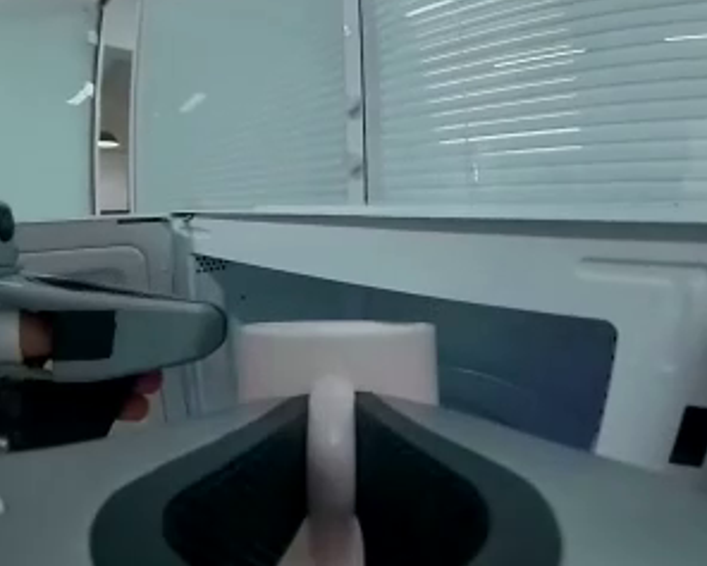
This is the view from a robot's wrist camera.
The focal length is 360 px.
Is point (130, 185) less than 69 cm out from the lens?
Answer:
no
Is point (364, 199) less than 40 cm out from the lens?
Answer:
no
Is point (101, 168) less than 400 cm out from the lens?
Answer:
yes
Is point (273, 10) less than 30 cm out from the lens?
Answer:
no
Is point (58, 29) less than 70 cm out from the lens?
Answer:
no
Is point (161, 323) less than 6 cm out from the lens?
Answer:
no
